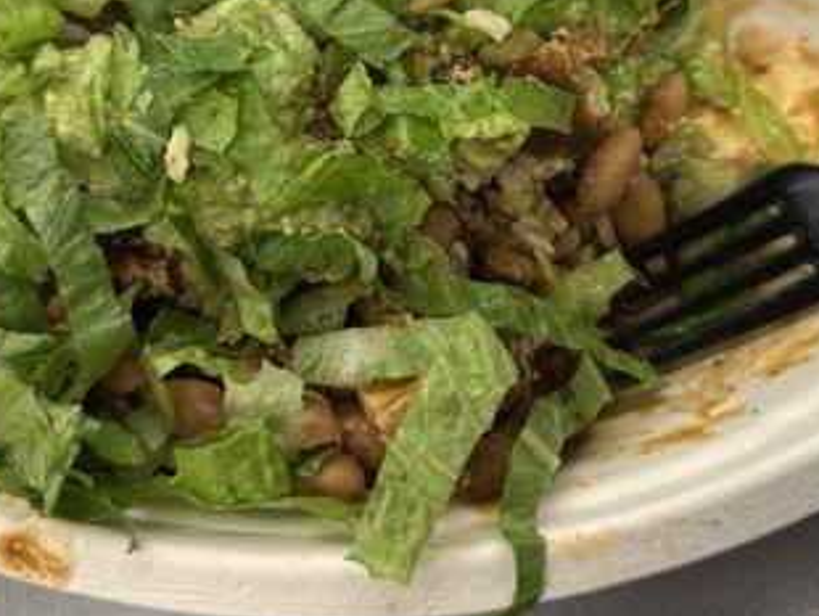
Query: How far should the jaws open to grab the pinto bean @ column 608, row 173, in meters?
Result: 0.007 m.
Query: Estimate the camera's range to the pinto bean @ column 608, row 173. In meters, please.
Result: 0.303 m.
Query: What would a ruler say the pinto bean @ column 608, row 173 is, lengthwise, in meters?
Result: 0.016 m.
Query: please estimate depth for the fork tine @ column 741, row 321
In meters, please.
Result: 0.299 m.
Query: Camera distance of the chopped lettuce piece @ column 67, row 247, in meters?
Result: 0.285 m.
